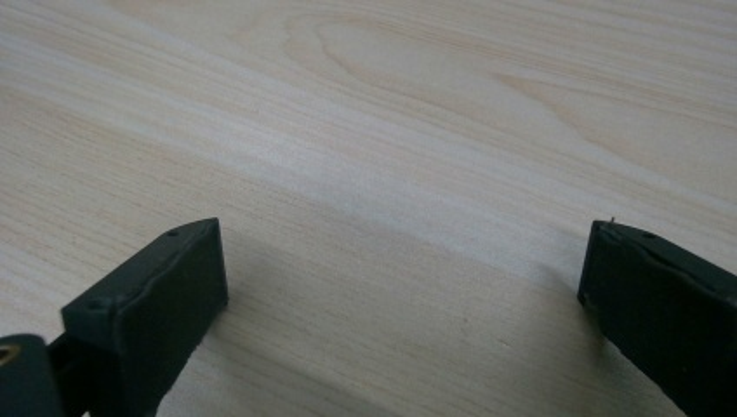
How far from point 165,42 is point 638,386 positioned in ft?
0.603

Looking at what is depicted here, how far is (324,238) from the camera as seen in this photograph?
105mm

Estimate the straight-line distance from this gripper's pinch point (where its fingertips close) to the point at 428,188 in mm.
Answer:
15

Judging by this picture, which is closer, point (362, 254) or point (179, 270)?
point (179, 270)

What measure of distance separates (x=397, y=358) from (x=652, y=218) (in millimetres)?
84

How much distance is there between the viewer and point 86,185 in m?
0.114

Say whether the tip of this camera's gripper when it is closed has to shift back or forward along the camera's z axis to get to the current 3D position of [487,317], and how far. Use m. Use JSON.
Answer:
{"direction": "back", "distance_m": 0.017}

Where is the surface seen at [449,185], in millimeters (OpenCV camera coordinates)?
(24, -7, 113)

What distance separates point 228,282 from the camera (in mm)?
100

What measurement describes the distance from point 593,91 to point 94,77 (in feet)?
0.581

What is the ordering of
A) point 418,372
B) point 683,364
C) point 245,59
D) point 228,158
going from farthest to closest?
point 245,59
point 228,158
point 418,372
point 683,364

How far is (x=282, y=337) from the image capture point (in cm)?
9.3

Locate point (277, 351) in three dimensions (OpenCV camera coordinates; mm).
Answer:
(-22, 35, 91)

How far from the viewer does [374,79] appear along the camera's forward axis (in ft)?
0.439

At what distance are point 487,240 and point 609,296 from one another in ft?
0.112

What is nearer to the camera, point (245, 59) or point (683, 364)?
point (683, 364)

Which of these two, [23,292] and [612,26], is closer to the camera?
[23,292]

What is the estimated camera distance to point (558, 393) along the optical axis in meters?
0.087

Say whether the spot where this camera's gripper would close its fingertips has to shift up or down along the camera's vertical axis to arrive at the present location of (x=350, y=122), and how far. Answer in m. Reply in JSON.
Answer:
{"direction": "up", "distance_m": 0.035}

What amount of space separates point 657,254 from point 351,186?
75 millimetres

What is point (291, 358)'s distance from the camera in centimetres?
9.1

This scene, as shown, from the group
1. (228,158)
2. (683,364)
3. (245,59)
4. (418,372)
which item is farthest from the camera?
(245,59)

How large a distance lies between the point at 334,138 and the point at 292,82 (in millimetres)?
29

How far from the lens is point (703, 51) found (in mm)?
140

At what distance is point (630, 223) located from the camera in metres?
0.107

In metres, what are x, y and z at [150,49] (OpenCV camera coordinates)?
(-0.082, -0.060, 0.141)

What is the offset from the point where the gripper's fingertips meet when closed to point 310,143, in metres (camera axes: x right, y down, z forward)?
(-0.027, -0.027, 0.008)
